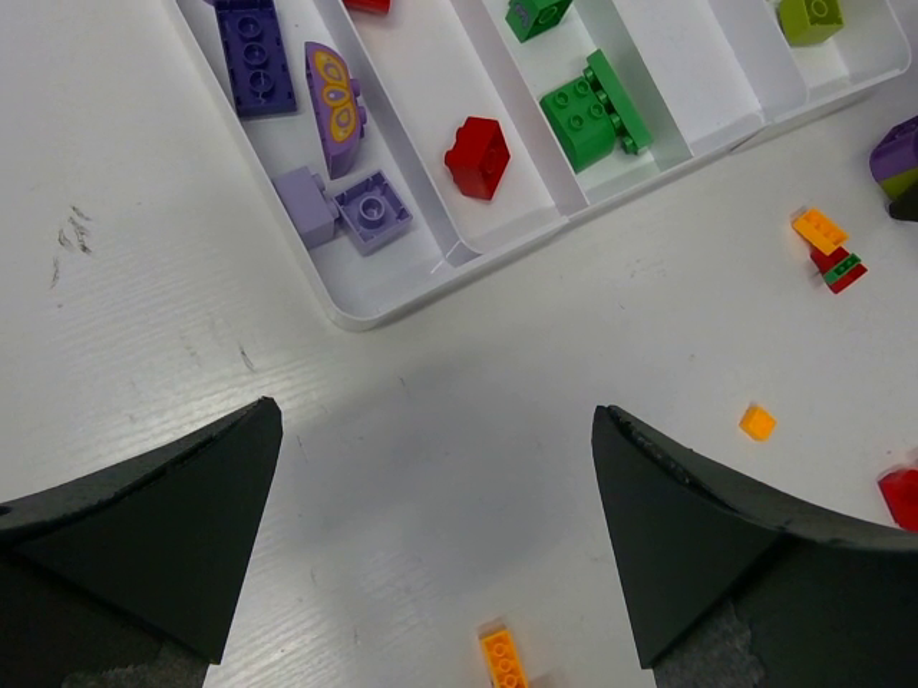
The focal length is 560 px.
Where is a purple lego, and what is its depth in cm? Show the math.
Pixel: (333, 89)
Edge pixels: (324, 45), (352, 165)
Size in the image = sqrt((352 - 324)^2 + (165 - 45)^2) = 123 px
True size ≈ 6.2 cm
Depth = focal length * true size / size in the image = 560 * 6.2 / 123 = 28.2 cm
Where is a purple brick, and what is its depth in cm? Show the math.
Pixel: (250, 29)
Edge pixels: (227, 61), (283, 50)
Size in the image = sqrt((283 - 227)^2 + (61 - 50)^2) = 57 px
True size ≈ 3.1 cm
Depth = focal length * true size / size in the image = 560 * 3.1 / 57 = 30.5 cm
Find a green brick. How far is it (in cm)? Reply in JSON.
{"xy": [811, 22], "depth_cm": 39.5}
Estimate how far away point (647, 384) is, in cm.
35.2
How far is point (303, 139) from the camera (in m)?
0.317
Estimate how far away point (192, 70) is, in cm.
30.8
